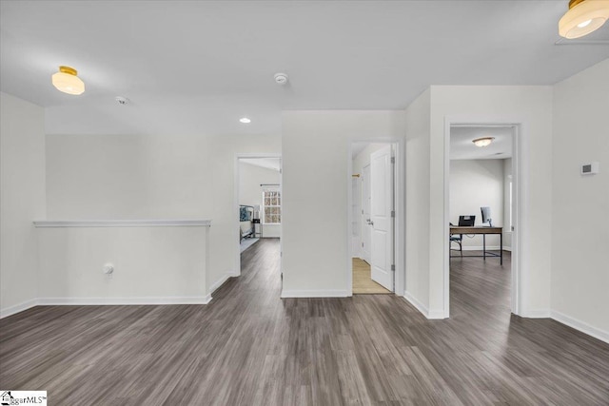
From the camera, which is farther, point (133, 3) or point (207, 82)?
point (207, 82)

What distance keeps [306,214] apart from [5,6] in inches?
114

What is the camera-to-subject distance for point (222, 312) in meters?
2.77

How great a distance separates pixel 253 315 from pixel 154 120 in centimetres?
312

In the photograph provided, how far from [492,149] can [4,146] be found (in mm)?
8252

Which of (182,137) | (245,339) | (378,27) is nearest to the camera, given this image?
(378,27)

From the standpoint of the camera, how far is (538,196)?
2.61 meters

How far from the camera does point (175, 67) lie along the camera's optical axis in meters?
2.23

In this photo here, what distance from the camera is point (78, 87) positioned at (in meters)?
2.15

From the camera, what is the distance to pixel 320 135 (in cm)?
321

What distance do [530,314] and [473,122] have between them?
7.04 feet

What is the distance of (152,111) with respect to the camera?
330 centimetres

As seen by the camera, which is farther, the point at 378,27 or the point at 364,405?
the point at 378,27

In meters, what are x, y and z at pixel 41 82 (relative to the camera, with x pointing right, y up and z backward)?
(-2.74, 1.26, -2.53)

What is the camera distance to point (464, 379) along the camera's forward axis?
166 cm

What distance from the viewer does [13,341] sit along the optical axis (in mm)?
2156

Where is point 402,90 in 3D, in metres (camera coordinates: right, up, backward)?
(1.10, 1.25, -2.70)

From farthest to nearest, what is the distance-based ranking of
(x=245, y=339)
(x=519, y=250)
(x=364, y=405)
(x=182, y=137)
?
(x=182, y=137) > (x=519, y=250) > (x=245, y=339) > (x=364, y=405)

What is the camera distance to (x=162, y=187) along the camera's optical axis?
14.0ft

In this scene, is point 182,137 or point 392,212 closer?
point 392,212

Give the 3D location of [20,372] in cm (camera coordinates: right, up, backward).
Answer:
(-204, -122, -174)

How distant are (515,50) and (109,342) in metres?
4.28

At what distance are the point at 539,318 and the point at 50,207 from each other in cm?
720
